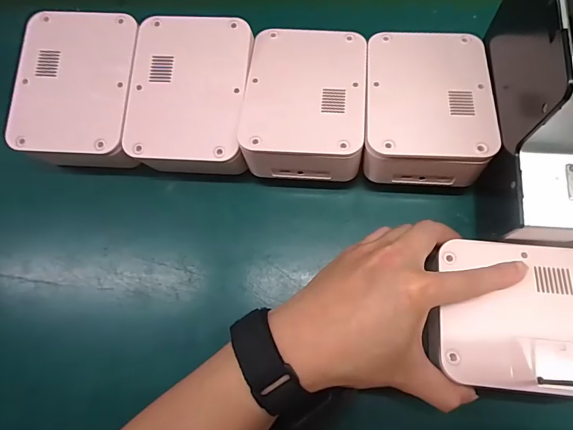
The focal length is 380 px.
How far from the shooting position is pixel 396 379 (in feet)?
0.749

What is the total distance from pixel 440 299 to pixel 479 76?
0.187 meters

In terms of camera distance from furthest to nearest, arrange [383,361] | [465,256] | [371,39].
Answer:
[371,39], [465,256], [383,361]

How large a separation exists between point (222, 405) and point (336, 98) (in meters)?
0.232

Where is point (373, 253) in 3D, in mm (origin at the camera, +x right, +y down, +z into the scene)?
(57, 25, 244)

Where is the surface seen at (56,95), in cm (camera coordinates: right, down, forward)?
(-18.9, -9.9, 33.7)

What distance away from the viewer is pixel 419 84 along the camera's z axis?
298 millimetres

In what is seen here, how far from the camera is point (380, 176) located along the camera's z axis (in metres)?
0.306

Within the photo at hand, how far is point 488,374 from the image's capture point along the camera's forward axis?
234 mm

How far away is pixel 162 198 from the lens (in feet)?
1.180

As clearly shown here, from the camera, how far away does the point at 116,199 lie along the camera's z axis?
0.361m

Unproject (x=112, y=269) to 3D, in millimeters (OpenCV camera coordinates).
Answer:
(-147, 46, 345)

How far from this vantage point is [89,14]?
34.8 centimetres

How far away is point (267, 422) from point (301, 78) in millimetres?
255

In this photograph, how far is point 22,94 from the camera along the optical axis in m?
0.344

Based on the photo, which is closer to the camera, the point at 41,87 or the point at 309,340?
the point at 309,340

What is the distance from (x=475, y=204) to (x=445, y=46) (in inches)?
5.34

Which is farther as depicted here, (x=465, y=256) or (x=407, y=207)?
(x=407, y=207)

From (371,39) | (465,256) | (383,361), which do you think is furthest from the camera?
(371,39)

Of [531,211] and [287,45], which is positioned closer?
[531,211]

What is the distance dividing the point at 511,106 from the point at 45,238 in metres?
0.402

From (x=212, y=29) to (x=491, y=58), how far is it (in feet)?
0.765

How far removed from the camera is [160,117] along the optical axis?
0.326 metres
